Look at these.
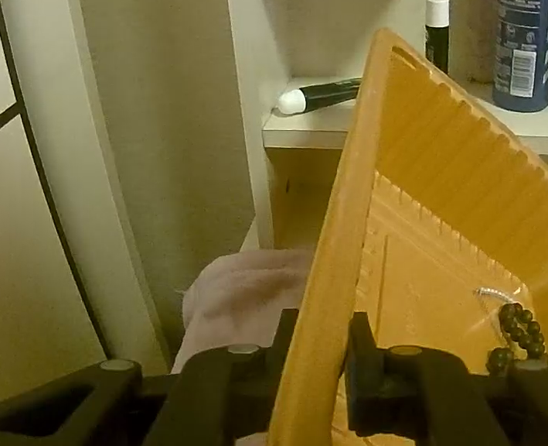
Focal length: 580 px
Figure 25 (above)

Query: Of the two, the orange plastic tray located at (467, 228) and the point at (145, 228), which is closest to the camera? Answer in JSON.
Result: {"result": "orange plastic tray located at (467, 228)"}
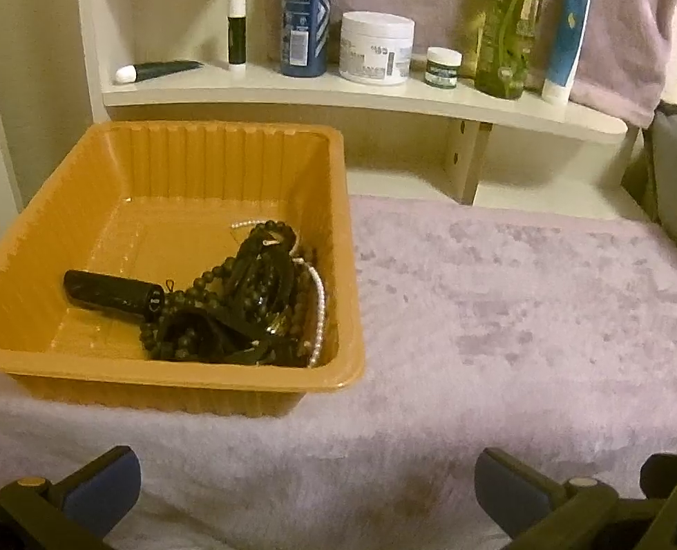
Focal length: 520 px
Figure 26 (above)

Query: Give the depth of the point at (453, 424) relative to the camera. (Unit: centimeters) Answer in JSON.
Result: {"result_cm": 27.1}
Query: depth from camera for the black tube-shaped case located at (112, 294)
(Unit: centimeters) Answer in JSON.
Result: {"result_cm": 29.6}
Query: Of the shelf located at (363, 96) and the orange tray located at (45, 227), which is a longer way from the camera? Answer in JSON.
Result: {"result": "shelf"}
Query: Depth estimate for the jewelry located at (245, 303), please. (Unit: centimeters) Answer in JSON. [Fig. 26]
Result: {"result_cm": 28.3}
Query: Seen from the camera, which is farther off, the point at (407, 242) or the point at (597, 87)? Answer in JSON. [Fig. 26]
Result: {"result": "point at (597, 87)"}
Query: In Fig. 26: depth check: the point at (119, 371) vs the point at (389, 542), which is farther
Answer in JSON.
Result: {"result": "point at (389, 542)"}
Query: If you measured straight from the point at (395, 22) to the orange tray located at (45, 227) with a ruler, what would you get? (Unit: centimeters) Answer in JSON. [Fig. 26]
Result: {"result_cm": 31.3}
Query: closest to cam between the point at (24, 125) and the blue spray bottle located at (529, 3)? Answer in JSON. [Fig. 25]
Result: {"result": "blue spray bottle located at (529, 3)"}
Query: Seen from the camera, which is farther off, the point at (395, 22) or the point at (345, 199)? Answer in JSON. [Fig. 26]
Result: {"result": "point at (395, 22)"}
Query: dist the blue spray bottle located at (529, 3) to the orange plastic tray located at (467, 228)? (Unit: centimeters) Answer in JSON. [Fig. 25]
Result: {"result_cm": 14.1}
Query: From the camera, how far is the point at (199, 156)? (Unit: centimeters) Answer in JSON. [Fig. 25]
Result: {"result_cm": 48.9}
